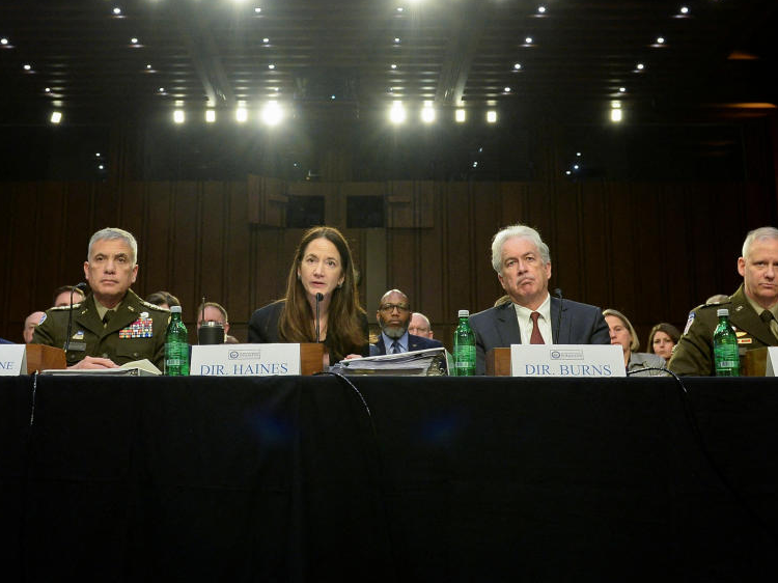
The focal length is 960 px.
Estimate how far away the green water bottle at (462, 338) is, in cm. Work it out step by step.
Opposite edges: (464, 309), (464, 376)
True span across the view ≈ 19.7 cm
Span in the image = 376 − 309 = 67 px
Depth = focal length × true span / span in the image = 960 × 19.7 / 67 = 282.3 cm
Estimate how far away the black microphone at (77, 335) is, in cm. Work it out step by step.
Opposite edges: (75, 286), (73, 363)
True span across the view ≈ 27.4 cm
Span in the image = √((75 − 73)² + (363 − 286)²) = 77 px
Depth = focal length × true span / span in the image = 960 × 27.4 / 77 = 341.6 cm
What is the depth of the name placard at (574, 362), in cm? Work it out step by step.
Opposite edges: (510, 360), (624, 360)
True span across the view ≈ 27.4 cm
Span in the image = 624 − 510 = 114 px
Depth = focal length × true span / span in the image = 960 × 27.4 / 114 = 230.7 cm
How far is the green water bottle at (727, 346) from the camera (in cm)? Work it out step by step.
Opposite edges: (722, 307), (728, 376)
True span across the view ≈ 20.3 cm
Span in the image = √((728 − 722)² + (376 − 307)²) = 69 px
Depth = focal length × true span / span in the image = 960 × 20.3 / 69 = 282.4 cm
